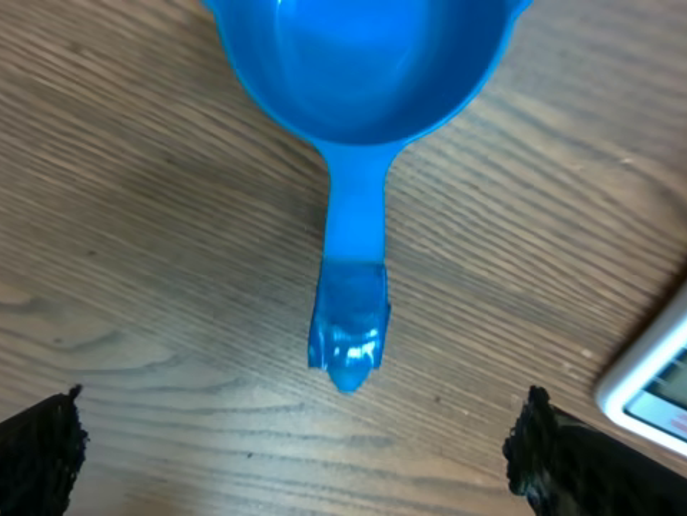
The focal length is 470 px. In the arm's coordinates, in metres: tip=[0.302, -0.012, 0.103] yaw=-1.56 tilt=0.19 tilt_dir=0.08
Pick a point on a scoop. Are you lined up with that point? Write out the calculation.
Scoop: at (359, 69)
Going straight down, the gripper lands at: (308, 268)
Gap right in the picture ≈ 0.020 m
Gap up in the picture ≈ 0.082 m
Picture right, in the arm's axes = (cos(yaw), sin(yaw)) = (cos(-1.56), sin(-1.56)) = (0.011, -1.000)
Picture up, in the arm's axes = (-sin(yaw), cos(yaw)) = (1.000, 0.011)
Move = gap right · picture right + gap up · picture up = 0.020 · (0.011, -1.000) + 0.082 · (1.000, 0.011) = (0.082, -0.019) m
Goal = tip + move = (0.302, -0.012) + (0.082, -0.019) = (0.384, -0.031) m
Length of the move = √(0.082² + (-0.019)²) = 0.084 m
Lined up (within 0.02 m)? 0.084 ≥ 0.02, so no
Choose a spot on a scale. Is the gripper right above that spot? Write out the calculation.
Scale: at (681, 387)
Going straight down, the gripper lands at: (308, 268)
Gap right in the picture ≈ 0.162 m
Gap up in the picture ≈ -0.045 m
Picture right, in the arm's axes = (cos(yaw), sin(yaw)) = (cos(-1.56), sin(-1.56)) = (0.011, -1.000)
Picture up, in the arm's axes = (-sin(yaw), cos(yaw)) = (1.000, 0.011)
Move = gap right · picture right + gap up · picture up = 0.162 · (0.011, -1.000) + (-0.045) · (1.000, 0.011) = (-0.043, -0.162) m
Goal = tip + move = (0.302, -0.012) + (-0.043, -0.162) = (0.259, -0.174) m
Length of the move = √((-0.043)² + (-0.162)²) = 0.168 m
Lined up (within 0.02 m)? 0.168 ≥ 0.02, so no
